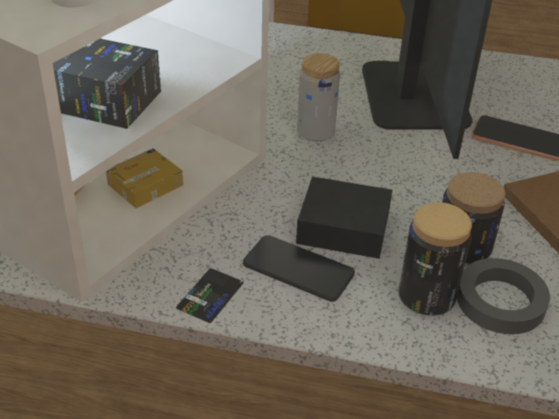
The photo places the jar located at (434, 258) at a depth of ninety-seven centimetres.
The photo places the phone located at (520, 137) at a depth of one hundred thirty-five centimetres.
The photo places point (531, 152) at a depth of one hundred thirty-two centimetres.
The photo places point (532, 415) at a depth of one hundred eighty-two centimetres.
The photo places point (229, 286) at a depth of one hundred seven centimetres.
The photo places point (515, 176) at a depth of one hundred twenty-eight centimetres.
